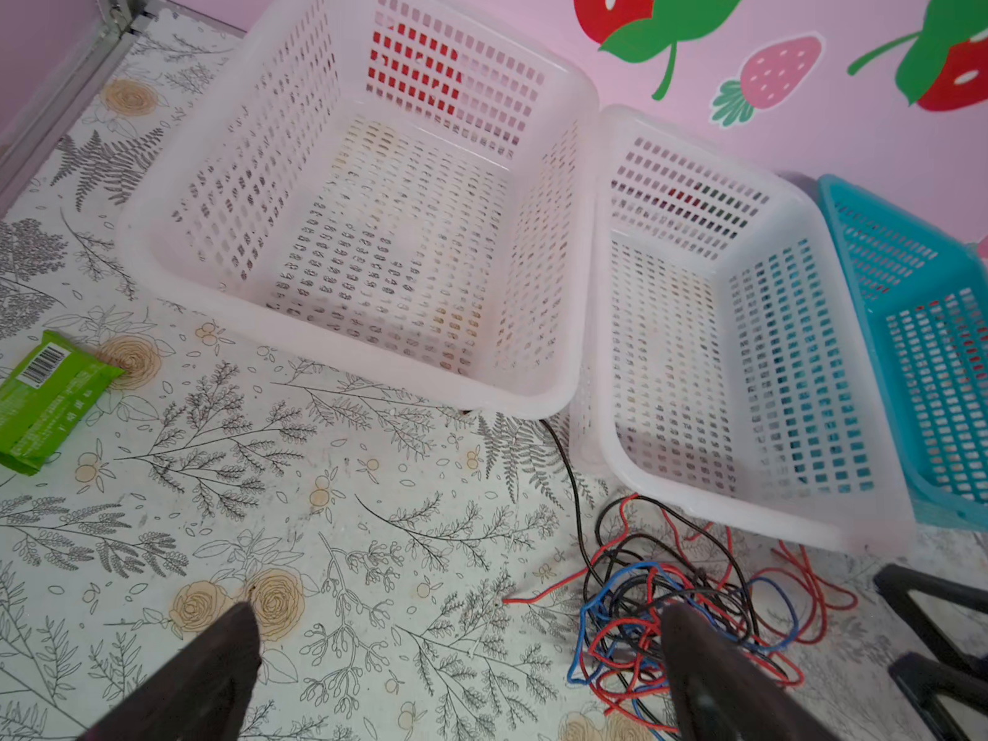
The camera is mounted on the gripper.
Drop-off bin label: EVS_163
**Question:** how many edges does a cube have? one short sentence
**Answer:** A cube has 12 edges.

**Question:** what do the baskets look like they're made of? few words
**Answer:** Perforated moulded plastic

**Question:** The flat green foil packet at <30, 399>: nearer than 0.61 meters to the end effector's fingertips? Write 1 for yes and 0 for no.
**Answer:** 1

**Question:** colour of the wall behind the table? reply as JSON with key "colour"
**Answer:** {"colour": "pink"}

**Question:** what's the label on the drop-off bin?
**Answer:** The drop-off bin label is EVS_163.

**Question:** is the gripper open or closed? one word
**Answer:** Open

